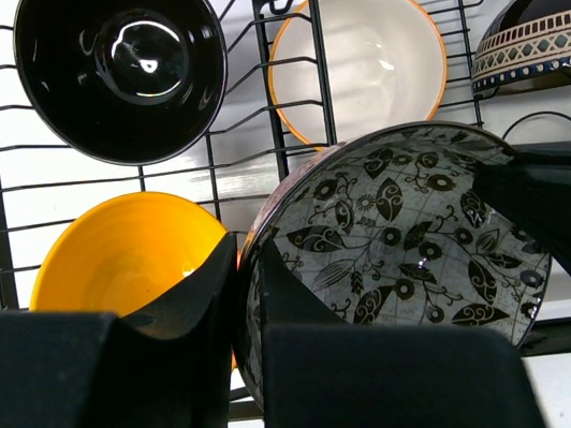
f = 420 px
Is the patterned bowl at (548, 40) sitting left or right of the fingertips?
right

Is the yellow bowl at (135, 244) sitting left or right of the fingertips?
left

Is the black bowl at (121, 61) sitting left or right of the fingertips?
left

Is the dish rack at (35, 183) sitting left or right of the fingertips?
left

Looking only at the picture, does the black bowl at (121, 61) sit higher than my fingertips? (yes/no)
yes

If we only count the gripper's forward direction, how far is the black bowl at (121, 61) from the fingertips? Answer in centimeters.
14.4 centimeters

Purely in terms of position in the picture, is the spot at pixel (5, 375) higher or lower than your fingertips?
lower

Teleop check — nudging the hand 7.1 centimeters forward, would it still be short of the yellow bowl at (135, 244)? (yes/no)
no

